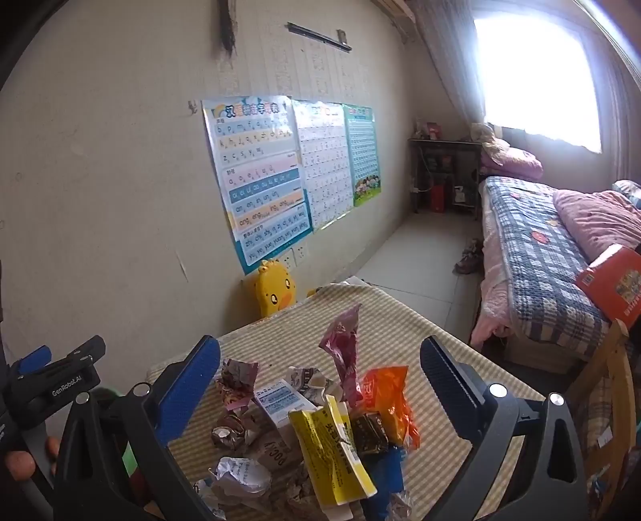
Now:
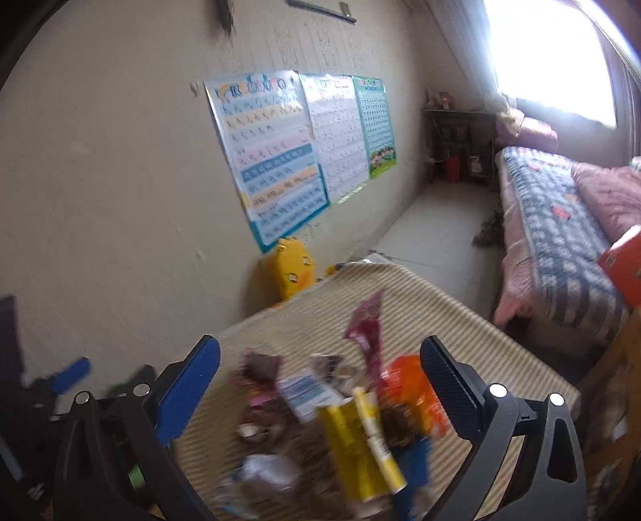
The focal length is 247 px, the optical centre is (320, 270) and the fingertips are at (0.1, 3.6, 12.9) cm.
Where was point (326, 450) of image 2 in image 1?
[300, 458]
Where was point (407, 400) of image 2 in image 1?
[379, 409]
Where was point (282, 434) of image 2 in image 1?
[255, 439]
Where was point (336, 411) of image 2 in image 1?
[309, 417]
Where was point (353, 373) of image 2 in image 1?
[327, 385]
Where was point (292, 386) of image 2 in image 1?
[268, 395]
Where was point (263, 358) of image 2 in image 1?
[242, 366]
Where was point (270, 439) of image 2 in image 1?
[243, 444]
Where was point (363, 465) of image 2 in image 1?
[335, 469]
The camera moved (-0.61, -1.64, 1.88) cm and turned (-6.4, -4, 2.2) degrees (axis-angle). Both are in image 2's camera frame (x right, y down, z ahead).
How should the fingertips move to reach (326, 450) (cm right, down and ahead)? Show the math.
In image 1: (300, 458)
Lens distortion: too large to triangulate
Depth by eye ~ 24.4 cm
Right of the camera ~ 0.7 cm
Down from the camera ~ 22.2 cm
From the fingertips = (right, down, depth) - fingertips = (0.7, 22.2, 24.4) - (0.1, 3.6, 12.9) = (0.6, 18.6, 11.5) cm
Between the fingers? no
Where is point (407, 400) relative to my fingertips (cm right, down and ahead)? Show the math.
In image 1: (379, 409)
Lens distortion: noticeable, but triangulation still works here
Corrected for the turn = (379, 409) rotated by (6.4, 4, -2.2) degrees = (399, 374)
Disparity in y = 374 - 400 = -26 px
Pixels from centre = 374 - 270 = 104 px
Depth = (focal length * move down - pixels from centre * move ahead) / disparity = (247 * (-1.64) - 104 * 1.88) / (-26) = (-405.08 - 195.52) / (-26) = -600.6 / (-26) = 23.1 cm
Right of the camera ~ 9.5 cm
Down from the camera ~ 14.3 cm
From the fingertips = (right, down, depth) - fingertips = (9.5, 14.3, 23.1) - (0.1, 3.6, 12.9) = (9.4, 10.7, 10.2) cm
Between the fingers? no
